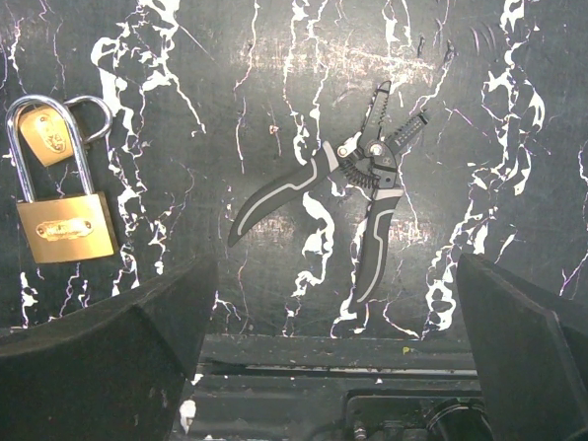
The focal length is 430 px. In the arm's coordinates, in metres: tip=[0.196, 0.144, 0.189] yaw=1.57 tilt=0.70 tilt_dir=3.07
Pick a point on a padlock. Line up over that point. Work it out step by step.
Padlock: pixel (66, 224)
Where the gripper would land: (323, 192)
Error right in the picture ≈ -0.178 m
Error up in the picture ≈ -0.017 m
Picture right, in the arm's axes = (cos(yaw), sin(yaw)) = (cos(1.57), sin(1.57)) = (0.001, 1.000)
Picture up, in the arm's axes = (-sin(yaw), cos(yaw)) = (-1.000, 0.001)
Move = error right * picture right + error up * picture up = -0.178 * (0.001, 1.000) + (-0.017) * (-1.000, 0.001) = (0.017, -0.178) m
New position = tip + move = (0.196, 0.144) + (0.017, -0.178) = (0.213, -0.034) m
Length of the move = sqrt(0.017^2 + (-0.178)^2) = 0.179 m
Already lined up (within 0.02 m)? 0.179 >= 0.02, so no
